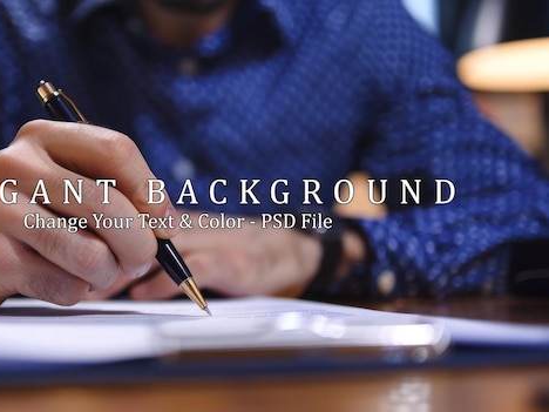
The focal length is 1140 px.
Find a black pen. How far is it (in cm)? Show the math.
Location: (165, 247)
Edge pixels: (41, 82), (210, 315)
Span in the image = √((210 - 41)² + (315 - 82)²) = 288 px
True span ≈ 13.0 cm
Distance = focal length · true span / span in the image = 1140 · 13.0 / 288 = 51.5 cm
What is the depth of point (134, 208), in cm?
47.8
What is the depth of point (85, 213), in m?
0.48
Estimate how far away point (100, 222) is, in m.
0.48
